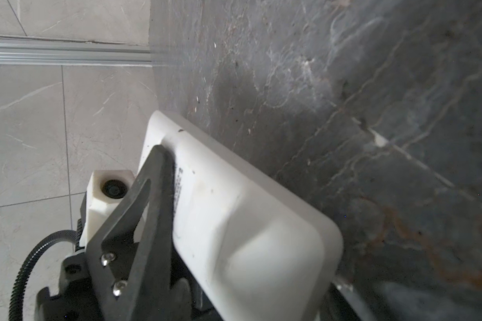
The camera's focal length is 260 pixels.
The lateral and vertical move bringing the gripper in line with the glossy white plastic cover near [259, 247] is 0.2 cm to the right and 1.9 cm up.
